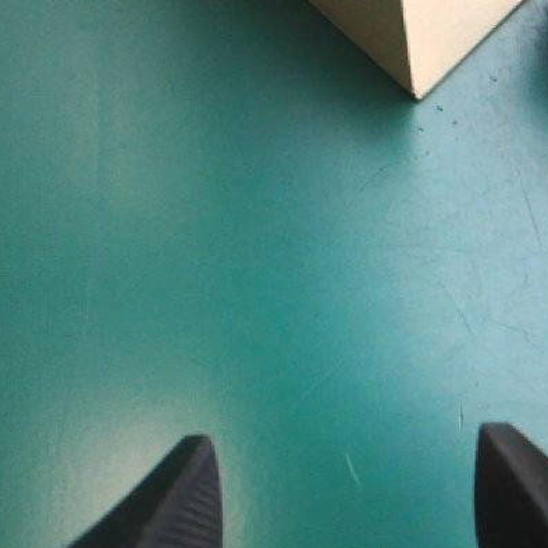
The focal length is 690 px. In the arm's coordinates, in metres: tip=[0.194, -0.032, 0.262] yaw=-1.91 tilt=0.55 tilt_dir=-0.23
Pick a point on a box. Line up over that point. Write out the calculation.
Box: pixel (420, 34)
Where the gripper would land: (373, 448)
Gap right in the picture ≈ 0.028 m
Gap up in the picture ≈ 0.175 m
Picture right, in the arm's axes = (cos(yaw), sin(yaw)) = (cos(-1.91), sin(-1.91)) = (-0.333, -0.943)
Picture up, in the arm's axes = (-sin(yaw), cos(yaw)) = (0.943, -0.333)
Move = gap right × picture right + gap up × picture up = 0.028 × (-0.333, -0.943) + 0.175 × (0.943, -0.333) = (0.156, -0.085) m
New position = tip + move = (0.194, -0.032) + (0.156, -0.085) = (0.350, -0.117) m
Distance to move = √(0.156² + (-0.085)²) = 0.178 m
Lined up to begin with (within 0.02 m)? 0.178 ≥ 0.02, so no
